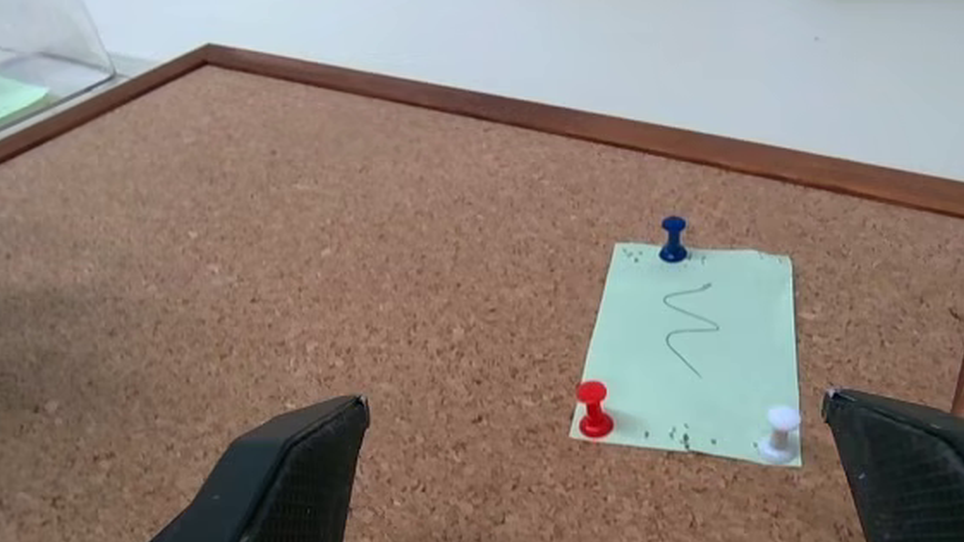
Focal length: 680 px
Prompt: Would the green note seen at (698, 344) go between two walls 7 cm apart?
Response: yes

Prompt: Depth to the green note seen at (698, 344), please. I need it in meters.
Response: Roughly 0.171 m from the viewpoint.

